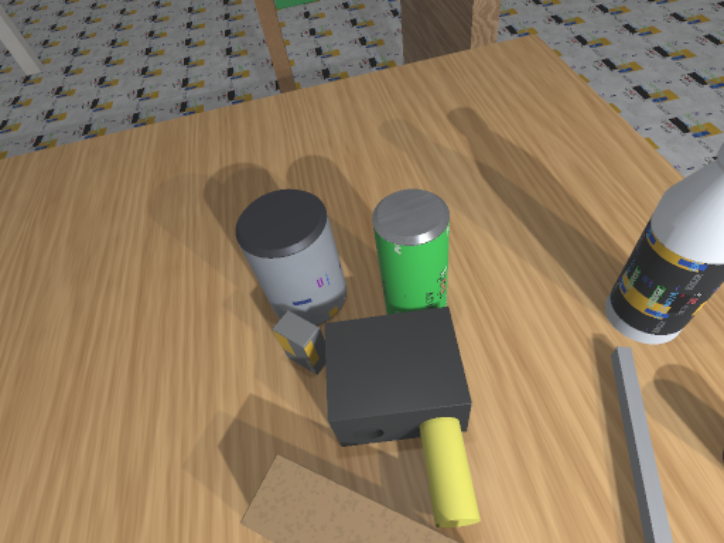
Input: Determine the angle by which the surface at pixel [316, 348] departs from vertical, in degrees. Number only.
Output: 0
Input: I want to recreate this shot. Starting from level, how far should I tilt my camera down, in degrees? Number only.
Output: 52
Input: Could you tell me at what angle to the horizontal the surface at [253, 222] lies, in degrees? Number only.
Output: 0
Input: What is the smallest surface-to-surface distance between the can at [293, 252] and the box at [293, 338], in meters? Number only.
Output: 0.011
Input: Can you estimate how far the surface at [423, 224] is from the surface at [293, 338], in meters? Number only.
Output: 0.138
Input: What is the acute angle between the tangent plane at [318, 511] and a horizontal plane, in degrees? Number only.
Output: 0
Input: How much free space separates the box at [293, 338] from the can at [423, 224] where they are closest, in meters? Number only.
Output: 0.059
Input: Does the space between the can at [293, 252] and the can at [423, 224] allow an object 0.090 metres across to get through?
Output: no
